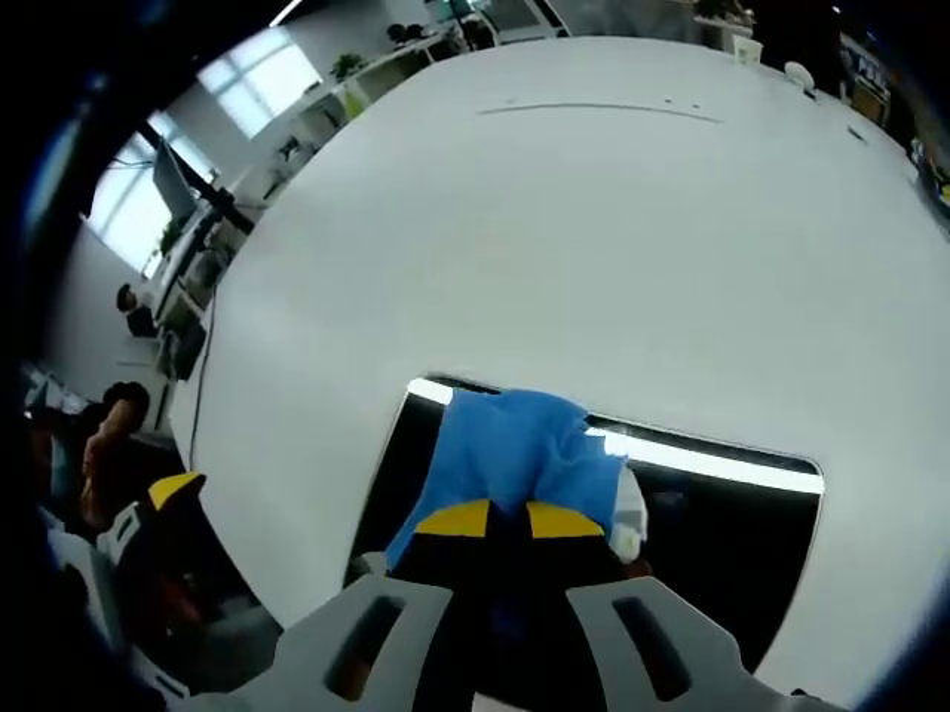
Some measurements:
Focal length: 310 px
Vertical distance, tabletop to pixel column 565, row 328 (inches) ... 0.0
